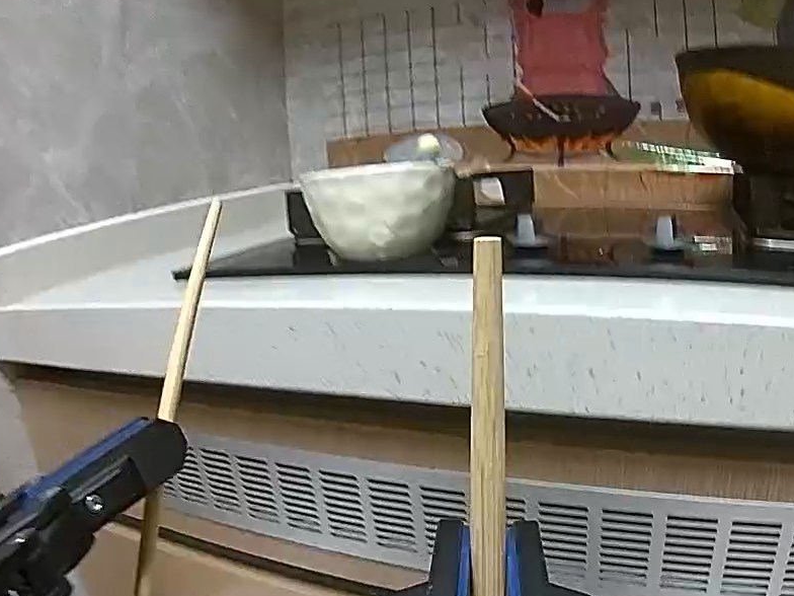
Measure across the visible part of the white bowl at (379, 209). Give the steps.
Real size: about 9.8 cm
Edges: (314, 218), (450, 204)
Size in pixels = sqrt((450 - 314)^2 + (218 - 204)^2) = 137 px
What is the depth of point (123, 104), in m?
0.615
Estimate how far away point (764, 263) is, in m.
0.373
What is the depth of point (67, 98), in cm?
53.3
